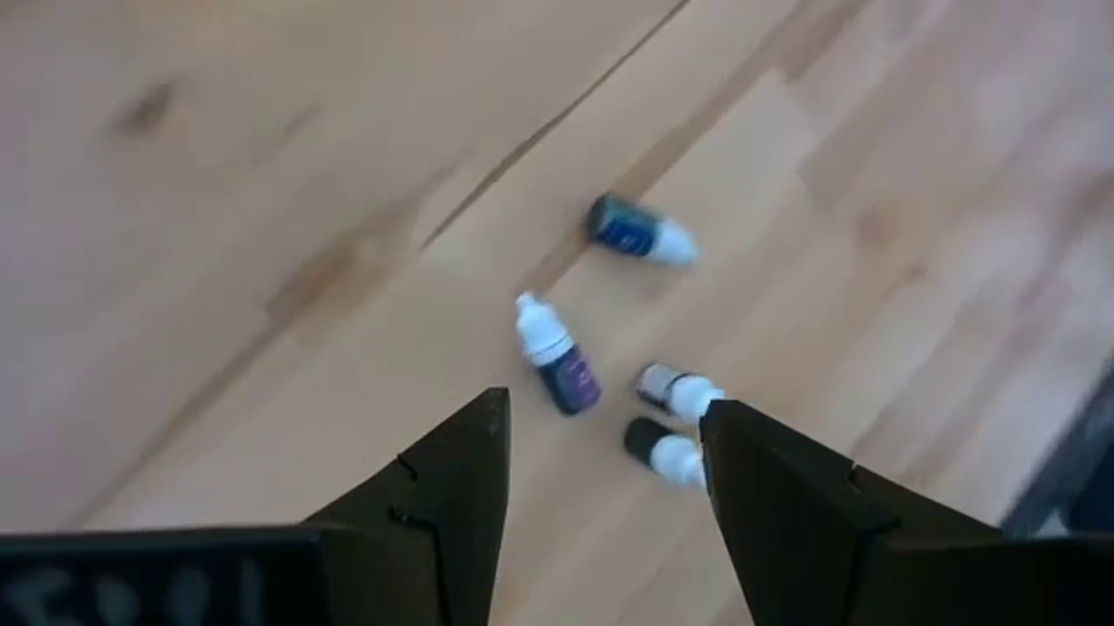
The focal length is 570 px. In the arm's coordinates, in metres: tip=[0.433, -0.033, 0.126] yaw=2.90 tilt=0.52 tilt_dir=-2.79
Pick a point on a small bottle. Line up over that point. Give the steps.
Small bottle: pixel (550, 350)
Spot straight below the gripper: (461, 352)
Error right in the image ≈ 0.029 m
Error up in the image ≈ 0.001 m
Image right, in the arm's axes = (cos(yaw), sin(yaw)) = (cos(2.90), sin(2.90)) = (-0.971, 0.239)
Image up, in the arm's axes = (-sin(yaw), cos(yaw)) = (-0.239, -0.971)
Move = error right * image right + error up * image up = 0.029 * (-0.971, 0.239) + 0.001 * (-0.239, -0.971) = (-0.028, 0.006) m
Goal = tip + move = (0.433, -0.033) + (-0.028, 0.006) = (0.405, -0.027) m
Length of the move = sqrt((-0.028)^2 + 0.006^2) = 0.029 m
Lined up to begin with (within 0.02 m)? 0.029 >= 0.02, so no
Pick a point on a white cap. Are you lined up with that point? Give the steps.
White cap: pixel (674, 251)
Spot straight below the gripper: (461, 352)
Error right in the image ≈ 0.079 m
Error up in the image ≈ 0.037 m
Image right, in the arm's axes = (cos(yaw), sin(yaw)) = (cos(2.90), sin(2.90)) = (-0.971, 0.239)
Image up, in the arm's axes = (-sin(yaw), cos(yaw)) = (-0.239, -0.971)
Move = error right * image right + error up * image up = 0.079 * (-0.971, 0.239) + 0.037 * (-0.239, -0.971) = (-0.086, -0.017) m
Goal = tip + move = (0.433, -0.033) + (-0.086, -0.017) = (0.347, -0.050) m
Length of the move = sqrt((-0.086)^2 + (-0.017)^2) = 0.088 m
Lined up (within 0.02 m)? 0.088 >= 0.02, so no
